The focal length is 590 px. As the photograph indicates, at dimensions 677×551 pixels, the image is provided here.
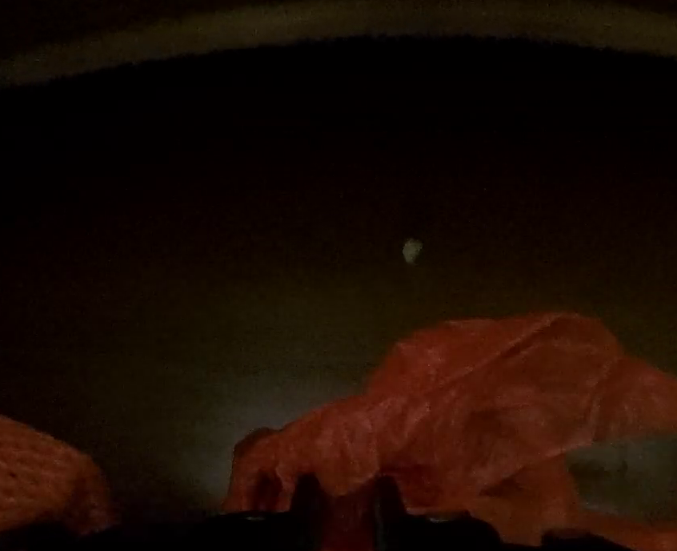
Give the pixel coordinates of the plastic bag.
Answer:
(506,415)

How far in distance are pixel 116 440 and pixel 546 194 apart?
11.17 inches

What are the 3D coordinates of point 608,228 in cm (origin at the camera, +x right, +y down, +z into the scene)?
(15.9, -3.2, 31.4)

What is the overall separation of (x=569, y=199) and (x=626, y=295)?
0.219 ft

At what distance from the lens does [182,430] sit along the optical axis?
0.28m

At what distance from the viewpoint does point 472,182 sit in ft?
1.09

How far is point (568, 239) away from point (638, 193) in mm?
63

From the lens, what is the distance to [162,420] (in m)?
0.29

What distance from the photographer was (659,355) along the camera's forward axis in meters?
0.28

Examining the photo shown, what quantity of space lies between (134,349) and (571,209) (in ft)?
0.88

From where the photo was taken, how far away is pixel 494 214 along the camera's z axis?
322mm

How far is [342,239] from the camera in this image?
0.32 meters

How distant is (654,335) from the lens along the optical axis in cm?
28.4

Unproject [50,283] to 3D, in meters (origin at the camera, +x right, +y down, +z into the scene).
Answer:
(-0.188, 0.000, 0.342)

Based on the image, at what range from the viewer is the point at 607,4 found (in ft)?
0.76
